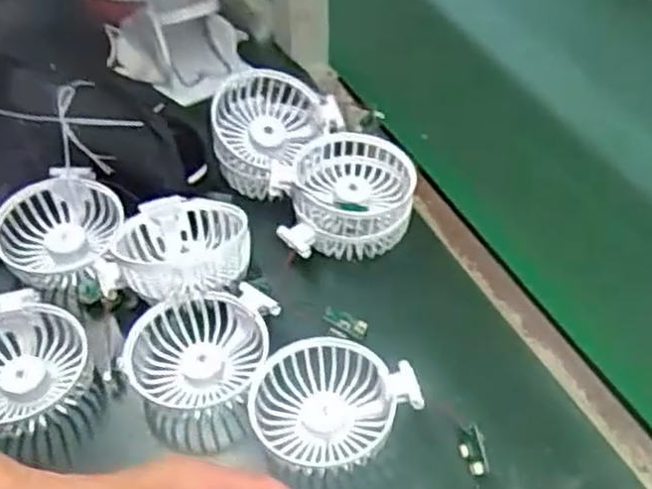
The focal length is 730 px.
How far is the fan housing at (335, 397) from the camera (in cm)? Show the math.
Endpoints: (246, 405), (425, 405)
Actual span ≈ 11.4 cm
Apparent span = 425 - 246 = 179 px
Distance = focal length * actual span / apparent span = 730 * 11.4 / 179 = 46.5 cm
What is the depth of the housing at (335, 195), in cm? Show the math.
Endpoints: (269, 184), (417, 184)
Actual span ≈ 11.3 cm
Apparent span = 417 - 269 = 148 px
Distance = focal length * actual span / apparent span = 730 * 11.3 / 148 = 55.7 cm
